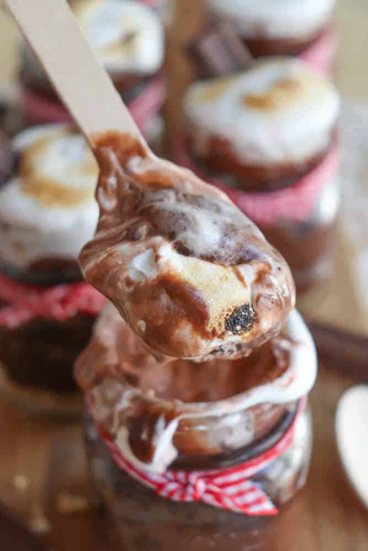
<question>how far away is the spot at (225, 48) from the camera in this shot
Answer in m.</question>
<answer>0.536 m</answer>
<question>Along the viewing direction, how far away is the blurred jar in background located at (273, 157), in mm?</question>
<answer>492 mm</answer>
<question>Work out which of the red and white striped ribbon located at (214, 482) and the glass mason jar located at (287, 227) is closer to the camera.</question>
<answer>The red and white striped ribbon</answer>
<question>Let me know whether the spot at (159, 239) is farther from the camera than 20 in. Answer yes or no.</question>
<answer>No</answer>
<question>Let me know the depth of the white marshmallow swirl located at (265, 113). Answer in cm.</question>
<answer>49.2 cm</answer>
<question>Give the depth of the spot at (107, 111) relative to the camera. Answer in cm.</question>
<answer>35.9 cm</answer>
